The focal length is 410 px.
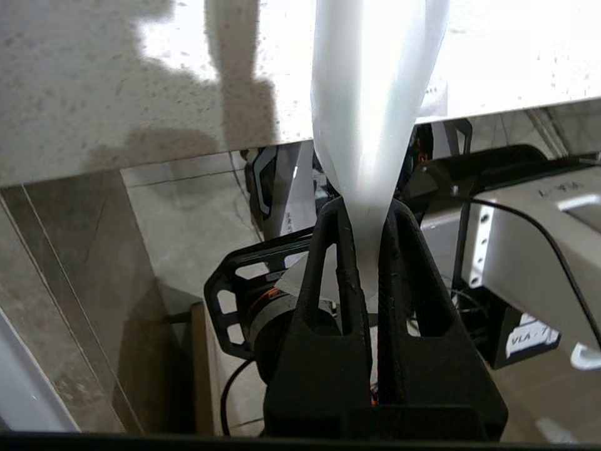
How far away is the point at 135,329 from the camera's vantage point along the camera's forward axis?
35.43 inches

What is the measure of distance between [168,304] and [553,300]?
1.088 metres

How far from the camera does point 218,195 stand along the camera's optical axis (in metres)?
1.130

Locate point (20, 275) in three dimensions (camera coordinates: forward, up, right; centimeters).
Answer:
(54.0, -6.3, -34.7)

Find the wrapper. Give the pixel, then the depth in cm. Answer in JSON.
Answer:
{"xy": [374, 94], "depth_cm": 10.4}

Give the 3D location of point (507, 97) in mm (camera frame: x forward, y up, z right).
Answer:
(304, 98, 158)

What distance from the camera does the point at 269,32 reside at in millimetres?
244

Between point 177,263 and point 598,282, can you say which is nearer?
point 598,282

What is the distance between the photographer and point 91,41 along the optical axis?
0.743 feet

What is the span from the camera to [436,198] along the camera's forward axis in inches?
17.70

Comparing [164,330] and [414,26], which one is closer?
[414,26]

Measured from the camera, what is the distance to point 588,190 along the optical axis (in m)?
0.438

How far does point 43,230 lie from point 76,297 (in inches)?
4.52

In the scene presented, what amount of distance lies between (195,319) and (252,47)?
107.7 centimetres

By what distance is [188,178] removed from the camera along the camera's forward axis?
108.9 cm

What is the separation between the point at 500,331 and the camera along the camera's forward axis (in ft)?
1.657

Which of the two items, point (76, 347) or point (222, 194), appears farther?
point (222, 194)

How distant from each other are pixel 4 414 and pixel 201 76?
0.613 metres
